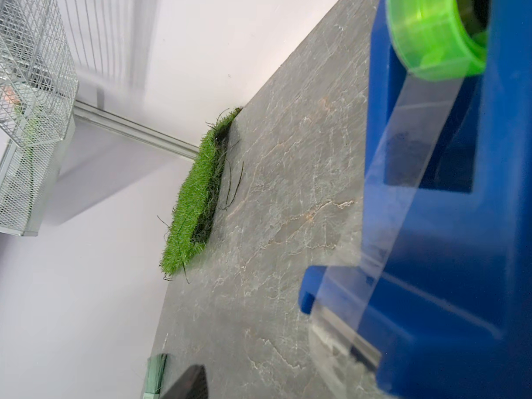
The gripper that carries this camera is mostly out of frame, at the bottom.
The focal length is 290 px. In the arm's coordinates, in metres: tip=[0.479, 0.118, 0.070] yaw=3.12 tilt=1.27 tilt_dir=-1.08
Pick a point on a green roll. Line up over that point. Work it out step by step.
Green roll: at (437, 21)
Spot straight below the gripper: (414, 390)
Offset right in the picture ~ 0.077 m
Offset up in the picture ~ 0.065 m
Picture right, in the arm's axes = (cos(yaw), sin(yaw)) = (cos(3.12), sin(3.12)) = (-1.000, 0.022)
Picture up, in the arm's axes = (-sin(yaw), cos(yaw)) = (-0.022, -1.000)
Move = offset right * picture right + offset up * picture up = 0.077 * (-1.000, 0.022) + 0.065 * (-0.022, -1.000) = (-0.078, -0.063) m
New position = tip + move = (0.479, 0.118) + (-0.078, -0.063) = (0.401, 0.055) m
Distance to move = sqrt((-0.078)**2 + (-0.063)**2) = 0.100 m
Already lined up (within 0.02 m)? 0.100 >= 0.02, so no
